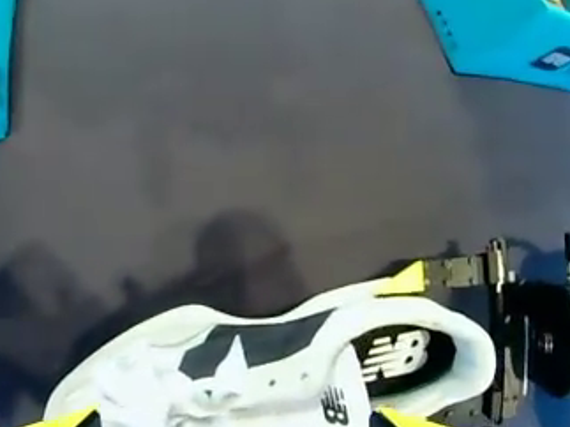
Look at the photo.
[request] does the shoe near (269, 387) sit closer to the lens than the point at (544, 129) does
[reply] yes
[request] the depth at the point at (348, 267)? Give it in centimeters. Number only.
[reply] 28
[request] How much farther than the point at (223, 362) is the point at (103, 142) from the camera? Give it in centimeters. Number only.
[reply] 7
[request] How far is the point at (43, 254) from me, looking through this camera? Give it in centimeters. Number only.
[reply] 23
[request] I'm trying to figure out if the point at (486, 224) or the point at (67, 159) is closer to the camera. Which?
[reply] point at (67, 159)
